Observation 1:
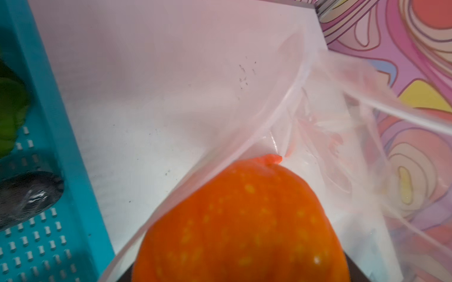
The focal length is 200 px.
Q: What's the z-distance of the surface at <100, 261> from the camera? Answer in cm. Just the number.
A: 16.5
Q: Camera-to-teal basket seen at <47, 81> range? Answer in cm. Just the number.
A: 17.1
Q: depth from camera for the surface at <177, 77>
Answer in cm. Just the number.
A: 32.9
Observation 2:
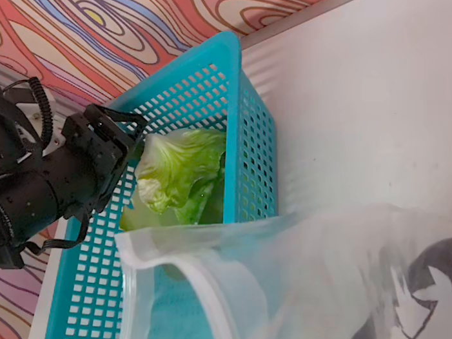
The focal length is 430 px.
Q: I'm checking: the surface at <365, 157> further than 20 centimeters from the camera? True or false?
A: True
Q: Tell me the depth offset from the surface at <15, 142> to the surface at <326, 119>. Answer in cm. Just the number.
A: 7.1
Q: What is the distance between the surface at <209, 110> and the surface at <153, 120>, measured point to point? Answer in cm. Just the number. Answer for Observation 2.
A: 8.5
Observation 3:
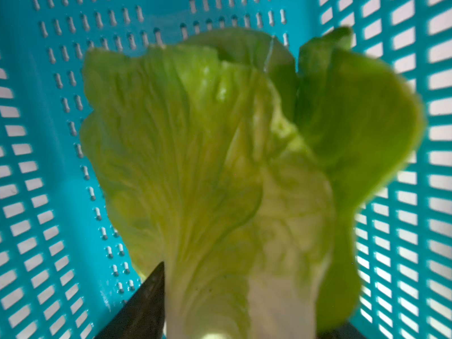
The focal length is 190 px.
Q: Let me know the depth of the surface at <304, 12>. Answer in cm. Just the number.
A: 14.2
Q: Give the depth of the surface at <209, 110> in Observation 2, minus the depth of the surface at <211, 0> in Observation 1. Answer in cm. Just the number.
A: 11.1
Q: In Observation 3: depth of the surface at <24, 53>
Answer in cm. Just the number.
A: 13.7
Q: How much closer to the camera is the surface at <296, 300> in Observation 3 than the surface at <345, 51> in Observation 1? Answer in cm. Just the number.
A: 48.7
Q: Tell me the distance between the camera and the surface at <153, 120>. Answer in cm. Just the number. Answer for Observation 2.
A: 54.5
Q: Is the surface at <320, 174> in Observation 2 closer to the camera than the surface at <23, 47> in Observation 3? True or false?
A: False
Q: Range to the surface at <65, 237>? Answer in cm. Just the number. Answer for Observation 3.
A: 16.7
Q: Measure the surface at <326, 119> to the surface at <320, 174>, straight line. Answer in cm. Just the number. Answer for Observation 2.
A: 5.6
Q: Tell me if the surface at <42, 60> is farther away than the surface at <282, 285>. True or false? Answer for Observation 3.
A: True
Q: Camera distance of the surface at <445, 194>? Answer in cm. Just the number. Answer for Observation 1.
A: 41.2
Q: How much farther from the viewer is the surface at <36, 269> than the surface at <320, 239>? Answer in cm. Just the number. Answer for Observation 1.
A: 16.7
